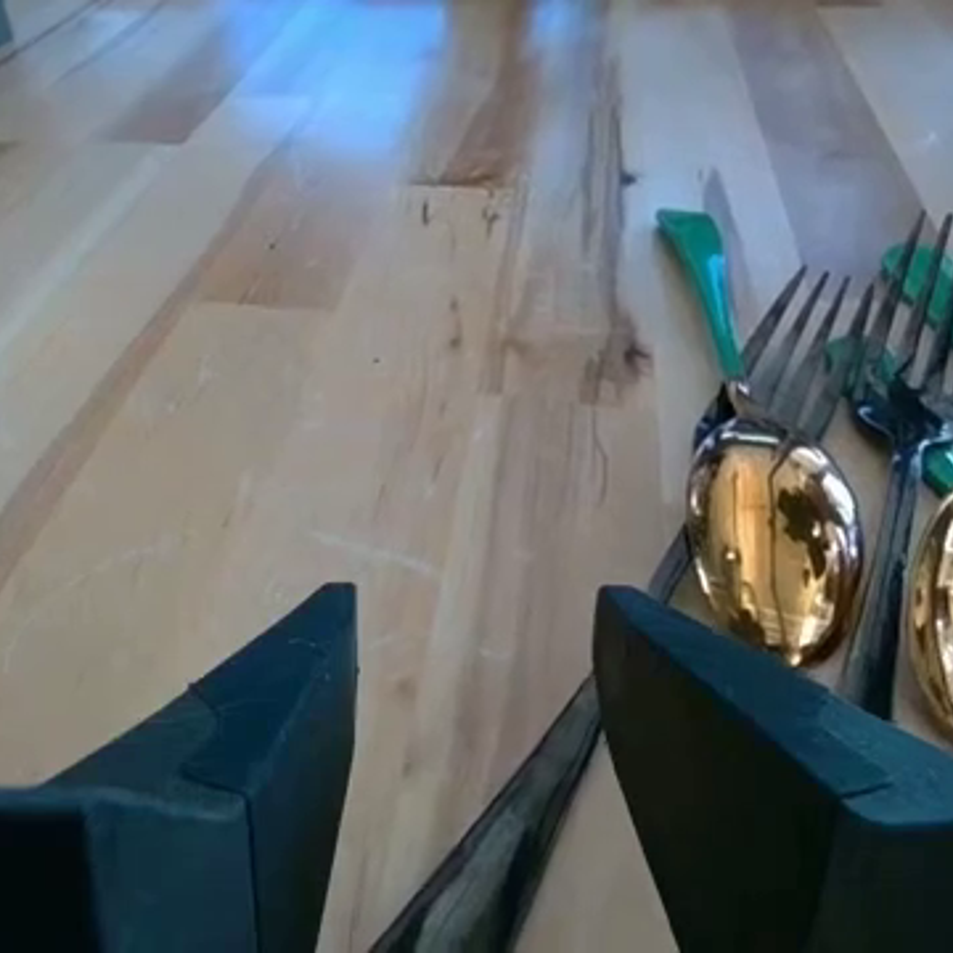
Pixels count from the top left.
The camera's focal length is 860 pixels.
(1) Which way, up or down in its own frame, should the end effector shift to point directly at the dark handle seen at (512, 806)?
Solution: down
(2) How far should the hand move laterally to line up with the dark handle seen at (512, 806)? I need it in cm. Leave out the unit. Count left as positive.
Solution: -1.1
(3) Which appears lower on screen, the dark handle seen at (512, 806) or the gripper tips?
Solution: the dark handle seen at (512, 806)
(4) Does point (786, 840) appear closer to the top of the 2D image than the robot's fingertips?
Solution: no
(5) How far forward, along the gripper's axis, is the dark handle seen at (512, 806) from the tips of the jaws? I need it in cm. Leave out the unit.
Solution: 1.6
